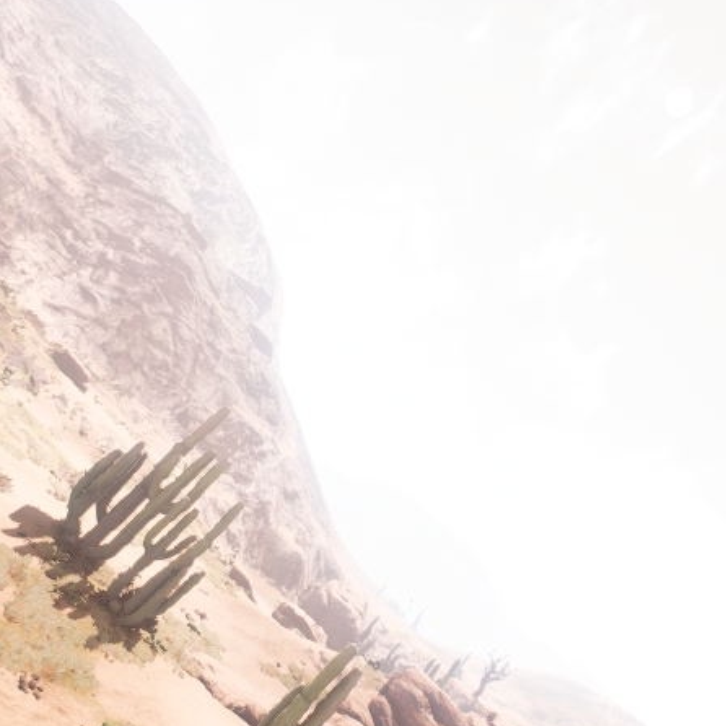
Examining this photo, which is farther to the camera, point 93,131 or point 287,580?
point 93,131

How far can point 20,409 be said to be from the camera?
23.1m

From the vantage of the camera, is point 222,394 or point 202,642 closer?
point 202,642

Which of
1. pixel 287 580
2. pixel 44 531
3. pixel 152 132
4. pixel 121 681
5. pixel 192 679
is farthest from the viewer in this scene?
pixel 152 132

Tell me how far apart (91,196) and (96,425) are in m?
35.3

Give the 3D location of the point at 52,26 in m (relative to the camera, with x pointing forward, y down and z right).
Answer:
(68.33, -38.50, -35.48)

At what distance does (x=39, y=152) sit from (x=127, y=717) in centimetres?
5477

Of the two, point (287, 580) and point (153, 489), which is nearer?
point (153, 489)

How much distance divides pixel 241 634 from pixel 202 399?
30.2 metres

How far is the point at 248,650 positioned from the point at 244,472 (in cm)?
2796

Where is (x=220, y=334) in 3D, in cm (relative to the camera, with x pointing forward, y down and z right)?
(5680, -263, -1460)

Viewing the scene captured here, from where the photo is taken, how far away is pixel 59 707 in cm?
804

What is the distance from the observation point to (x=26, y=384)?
25242mm

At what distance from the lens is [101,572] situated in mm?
14737

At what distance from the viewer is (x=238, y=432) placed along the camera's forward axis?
4839 centimetres

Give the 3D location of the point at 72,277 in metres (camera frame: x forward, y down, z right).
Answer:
(44.54, -6.42, -22.67)

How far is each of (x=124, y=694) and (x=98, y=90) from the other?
3015 inches

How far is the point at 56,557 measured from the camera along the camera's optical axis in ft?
42.2

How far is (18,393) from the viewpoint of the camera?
24260 millimetres

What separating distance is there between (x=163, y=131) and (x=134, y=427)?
5397 cm

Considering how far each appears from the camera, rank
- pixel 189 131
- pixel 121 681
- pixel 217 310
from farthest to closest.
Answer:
pixel 189 131, pixel 217 310, pixel 121 681

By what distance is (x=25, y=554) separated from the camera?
481 inches

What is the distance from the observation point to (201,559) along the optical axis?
84.6 feet
